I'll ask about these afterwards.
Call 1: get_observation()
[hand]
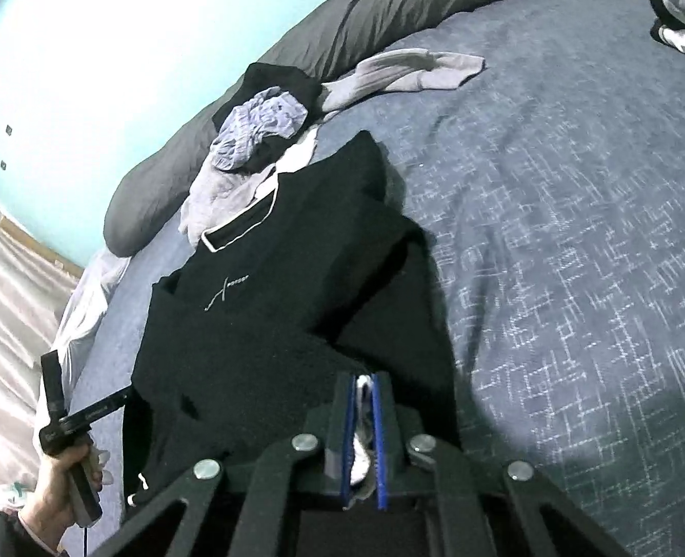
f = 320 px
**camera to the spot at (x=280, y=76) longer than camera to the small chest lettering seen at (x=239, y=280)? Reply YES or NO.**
YES

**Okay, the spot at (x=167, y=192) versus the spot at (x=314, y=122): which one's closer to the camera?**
the spot at (x=314, y=122)

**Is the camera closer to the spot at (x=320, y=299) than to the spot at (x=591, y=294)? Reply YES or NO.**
NO

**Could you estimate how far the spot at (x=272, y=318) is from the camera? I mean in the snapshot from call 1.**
approx. 235 mm

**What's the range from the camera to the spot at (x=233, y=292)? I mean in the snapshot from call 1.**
approx. 315 mm

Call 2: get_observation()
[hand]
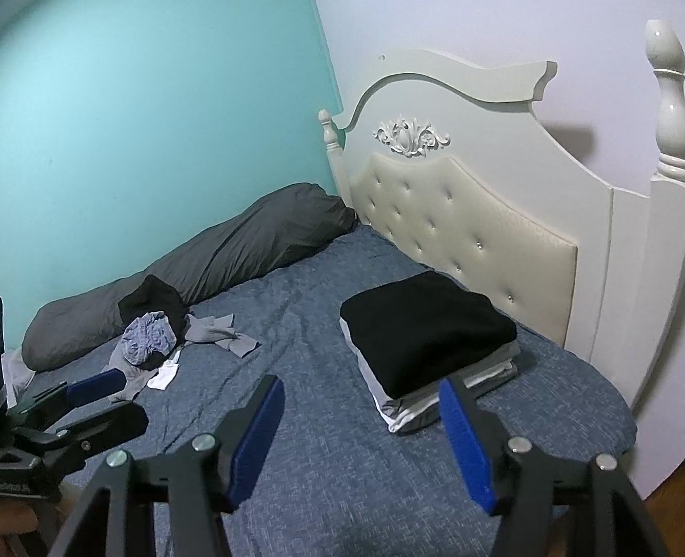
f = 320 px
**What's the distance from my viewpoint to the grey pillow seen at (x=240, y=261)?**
approx. 1219 mm

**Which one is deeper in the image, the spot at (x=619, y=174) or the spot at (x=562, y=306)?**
the spot at (x=562, y=306)

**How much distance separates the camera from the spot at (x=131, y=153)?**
approx. 1166 mm

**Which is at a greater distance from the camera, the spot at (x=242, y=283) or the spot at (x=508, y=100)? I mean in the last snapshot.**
the spot at (x=242, y=283)

